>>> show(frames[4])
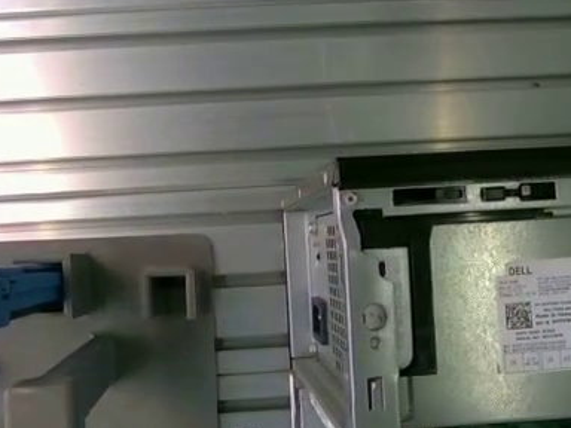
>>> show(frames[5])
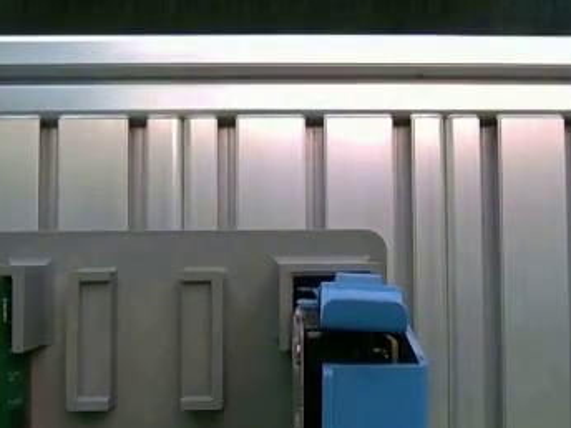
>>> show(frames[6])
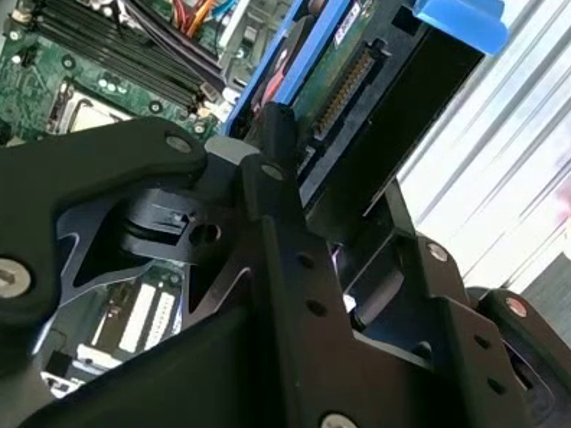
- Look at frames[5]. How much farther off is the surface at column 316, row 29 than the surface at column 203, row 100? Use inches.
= 33.5
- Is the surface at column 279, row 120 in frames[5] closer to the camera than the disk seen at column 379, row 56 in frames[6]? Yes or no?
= No.
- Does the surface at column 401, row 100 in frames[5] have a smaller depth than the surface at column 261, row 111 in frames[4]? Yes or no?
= Yes.
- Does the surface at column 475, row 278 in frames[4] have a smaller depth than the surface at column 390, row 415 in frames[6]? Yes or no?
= No.
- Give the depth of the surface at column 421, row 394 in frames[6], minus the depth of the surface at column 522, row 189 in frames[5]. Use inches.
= -8.3
